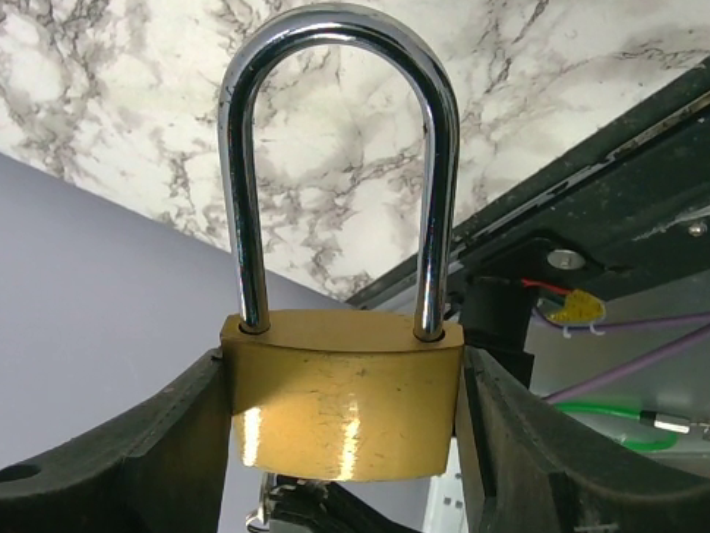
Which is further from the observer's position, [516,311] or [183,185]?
[183,185]

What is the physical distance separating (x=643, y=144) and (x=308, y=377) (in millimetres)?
292

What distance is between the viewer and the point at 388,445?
0.143 metres

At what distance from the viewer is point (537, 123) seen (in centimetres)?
34.2

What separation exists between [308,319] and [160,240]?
0.606 meters

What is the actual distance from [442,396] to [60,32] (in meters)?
0.401

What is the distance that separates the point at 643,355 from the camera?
1.758 feet

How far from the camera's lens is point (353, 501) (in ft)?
0.605

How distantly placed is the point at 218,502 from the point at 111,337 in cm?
59.1

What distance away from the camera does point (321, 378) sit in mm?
135

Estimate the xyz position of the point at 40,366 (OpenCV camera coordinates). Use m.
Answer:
(-0.342, 0.109, 0.629)

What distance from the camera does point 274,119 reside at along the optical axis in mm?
422

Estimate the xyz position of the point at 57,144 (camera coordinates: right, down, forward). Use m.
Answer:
(-0.287, -0.118, 0.568)

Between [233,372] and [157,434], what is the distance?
0.047m

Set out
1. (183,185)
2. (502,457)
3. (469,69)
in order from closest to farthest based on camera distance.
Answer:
(502,457)
(469,69)
(183,185)

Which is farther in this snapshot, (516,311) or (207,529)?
(516,311)

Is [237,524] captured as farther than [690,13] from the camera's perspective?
Yes

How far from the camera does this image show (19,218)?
2.177ft

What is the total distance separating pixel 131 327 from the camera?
675 mm

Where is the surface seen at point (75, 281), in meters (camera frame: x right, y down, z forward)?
(-0.320, 0.018, 0.667)

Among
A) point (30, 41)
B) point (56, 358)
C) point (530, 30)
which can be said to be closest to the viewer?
point (530, 30)

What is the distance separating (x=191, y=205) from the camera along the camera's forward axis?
599 mm

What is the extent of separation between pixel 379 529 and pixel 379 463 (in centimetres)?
5.7
